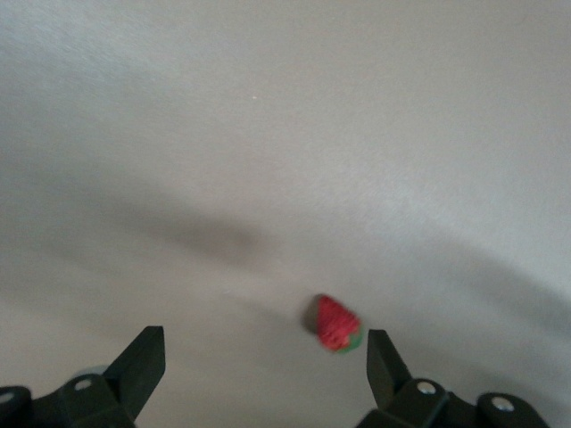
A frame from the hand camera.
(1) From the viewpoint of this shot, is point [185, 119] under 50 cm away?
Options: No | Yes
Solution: Yes
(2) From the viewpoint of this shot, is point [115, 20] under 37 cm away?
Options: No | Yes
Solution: Yes
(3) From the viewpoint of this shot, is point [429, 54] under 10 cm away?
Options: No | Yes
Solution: No
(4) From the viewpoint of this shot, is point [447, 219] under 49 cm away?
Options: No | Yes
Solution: Yes
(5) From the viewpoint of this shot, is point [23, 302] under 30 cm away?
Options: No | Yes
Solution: Yes
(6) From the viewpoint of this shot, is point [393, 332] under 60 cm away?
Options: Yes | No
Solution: Yes
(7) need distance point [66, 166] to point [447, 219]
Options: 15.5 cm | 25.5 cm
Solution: 25.5 cm
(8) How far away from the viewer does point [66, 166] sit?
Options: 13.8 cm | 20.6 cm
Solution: 20.6 cm
